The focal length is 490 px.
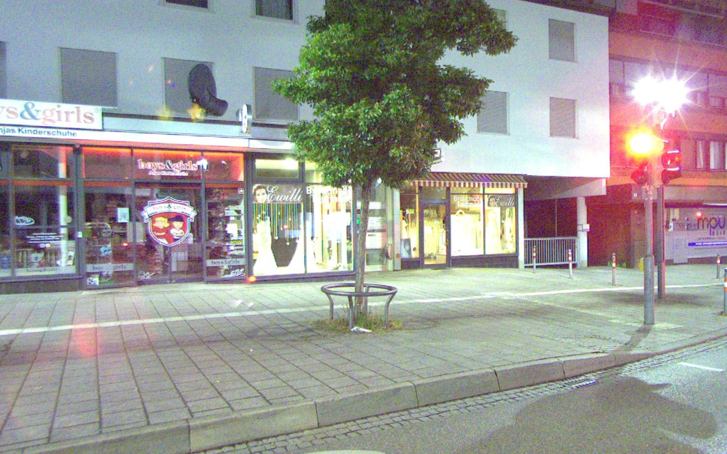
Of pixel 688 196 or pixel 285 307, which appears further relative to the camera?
pixel 688 196

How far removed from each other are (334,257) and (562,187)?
12583mm

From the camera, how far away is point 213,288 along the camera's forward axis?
34.4 ft

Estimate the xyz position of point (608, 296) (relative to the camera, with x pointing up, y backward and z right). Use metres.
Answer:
(-1.51, -10.87, 5.53)

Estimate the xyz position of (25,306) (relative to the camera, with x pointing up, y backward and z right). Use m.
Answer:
(-1.25, -8.31, -5.54)

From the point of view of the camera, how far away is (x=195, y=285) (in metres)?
10.7

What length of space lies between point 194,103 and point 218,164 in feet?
9.60

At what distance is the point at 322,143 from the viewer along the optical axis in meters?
6.81

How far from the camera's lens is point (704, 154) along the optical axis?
23577 mm

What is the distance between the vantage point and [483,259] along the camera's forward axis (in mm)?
18238

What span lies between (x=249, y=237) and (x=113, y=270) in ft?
14.3

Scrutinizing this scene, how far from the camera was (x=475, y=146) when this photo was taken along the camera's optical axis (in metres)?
17.7

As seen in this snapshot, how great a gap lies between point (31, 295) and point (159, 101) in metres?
6.78

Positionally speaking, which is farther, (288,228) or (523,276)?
(288,228)

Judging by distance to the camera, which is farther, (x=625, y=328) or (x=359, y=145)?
(x=625, y=328)

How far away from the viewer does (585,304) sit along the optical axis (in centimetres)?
974

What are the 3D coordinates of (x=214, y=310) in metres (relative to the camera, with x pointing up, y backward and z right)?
(-1.32, -8.24, -2.46)

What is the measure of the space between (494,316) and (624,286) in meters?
6.71

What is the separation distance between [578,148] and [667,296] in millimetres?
9391

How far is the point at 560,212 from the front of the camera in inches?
943

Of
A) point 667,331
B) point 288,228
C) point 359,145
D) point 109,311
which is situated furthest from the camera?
point 288,228

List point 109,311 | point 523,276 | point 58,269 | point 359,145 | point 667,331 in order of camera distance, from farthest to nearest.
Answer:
point 523,276 > point 58,269 > point 109,311 > point 667,331 > point 359,145

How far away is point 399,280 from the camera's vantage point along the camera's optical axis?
1250cm
